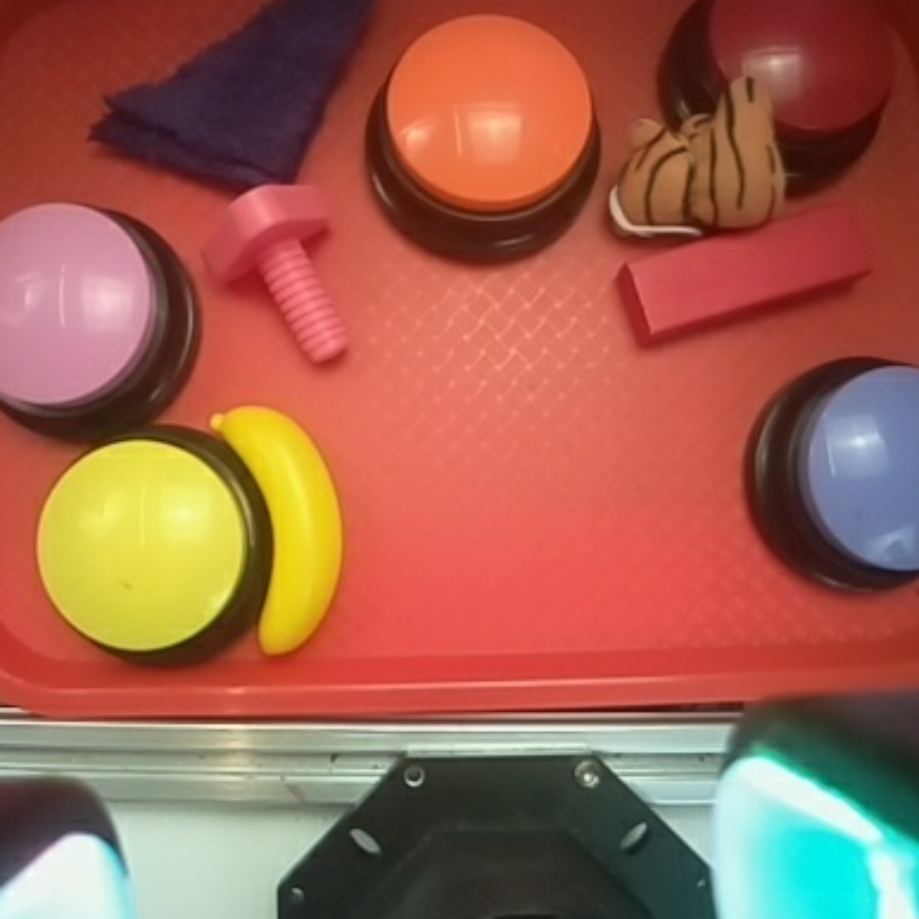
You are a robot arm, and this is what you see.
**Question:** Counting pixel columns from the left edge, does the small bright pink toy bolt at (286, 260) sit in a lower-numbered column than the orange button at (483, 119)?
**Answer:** Yes

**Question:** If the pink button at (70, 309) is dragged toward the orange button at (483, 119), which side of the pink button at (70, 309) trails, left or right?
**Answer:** Left

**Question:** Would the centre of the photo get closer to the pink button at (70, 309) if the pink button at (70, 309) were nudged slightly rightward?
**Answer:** Yes

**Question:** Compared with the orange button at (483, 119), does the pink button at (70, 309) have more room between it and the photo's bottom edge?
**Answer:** No

